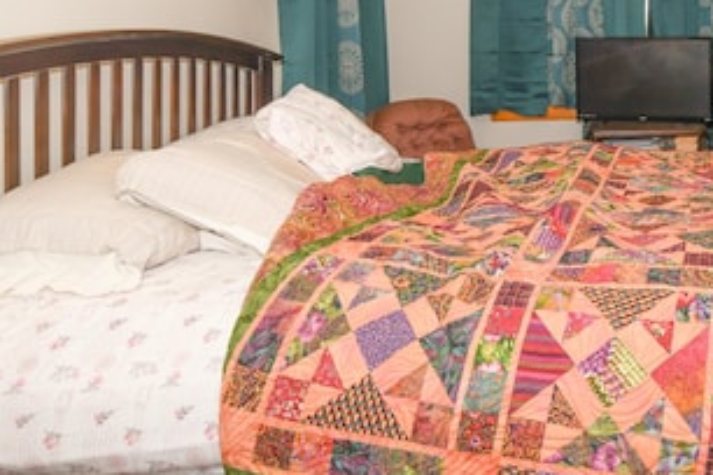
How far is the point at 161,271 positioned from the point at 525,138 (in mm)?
3951

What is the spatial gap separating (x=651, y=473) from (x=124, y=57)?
186 centimetres

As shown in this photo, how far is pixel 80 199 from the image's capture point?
6.98 feet

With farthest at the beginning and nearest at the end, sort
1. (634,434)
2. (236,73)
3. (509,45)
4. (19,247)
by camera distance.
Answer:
(509,45)
(236,73)
(19,247)
(634,434)

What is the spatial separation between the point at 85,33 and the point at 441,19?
340 cm

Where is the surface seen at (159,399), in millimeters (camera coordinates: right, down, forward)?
(-325, 270, 1759)

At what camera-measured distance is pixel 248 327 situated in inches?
69.6

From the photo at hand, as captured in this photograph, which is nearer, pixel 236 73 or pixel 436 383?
pixel 436 383

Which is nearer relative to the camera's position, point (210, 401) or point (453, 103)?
point (210, 401)

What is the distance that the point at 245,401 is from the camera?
1704 millimetres

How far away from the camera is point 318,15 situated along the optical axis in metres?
4.21

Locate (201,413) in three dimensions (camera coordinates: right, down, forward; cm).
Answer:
(-25, 29, 174)

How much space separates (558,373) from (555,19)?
425 centimetres

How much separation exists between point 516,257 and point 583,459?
441 mm

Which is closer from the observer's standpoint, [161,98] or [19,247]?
[19,247]

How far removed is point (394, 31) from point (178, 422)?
14.2 feet

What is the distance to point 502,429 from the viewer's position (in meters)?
1.59

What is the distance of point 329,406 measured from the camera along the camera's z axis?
168cm

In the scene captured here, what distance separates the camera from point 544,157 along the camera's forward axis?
307 centimetres

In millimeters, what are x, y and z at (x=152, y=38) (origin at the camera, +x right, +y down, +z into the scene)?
(-575, -570, 2921)

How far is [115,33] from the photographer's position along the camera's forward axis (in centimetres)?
271

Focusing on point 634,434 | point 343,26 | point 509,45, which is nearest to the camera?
point 634,434

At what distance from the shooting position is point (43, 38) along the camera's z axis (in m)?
2.40
